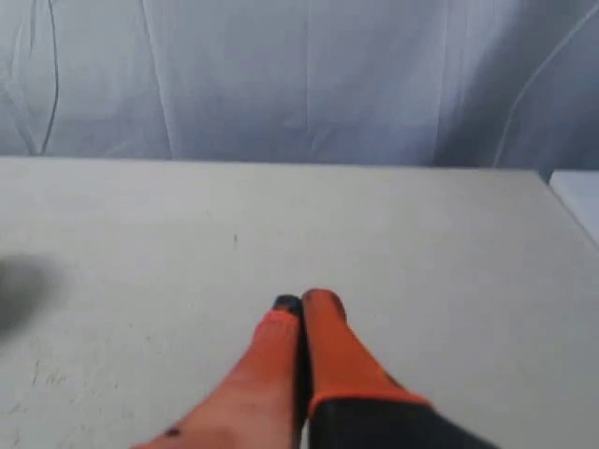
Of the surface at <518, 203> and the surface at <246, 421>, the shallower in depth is the surface at <246, 421>.
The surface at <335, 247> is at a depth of 55.6 cm.
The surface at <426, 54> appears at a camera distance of 71.9 cm.
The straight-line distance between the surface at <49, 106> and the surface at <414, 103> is 61.9 cm.
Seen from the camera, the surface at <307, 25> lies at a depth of 70.4 cm.
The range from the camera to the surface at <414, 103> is 76.2 cm.
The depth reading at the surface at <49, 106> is 79.8 cm.
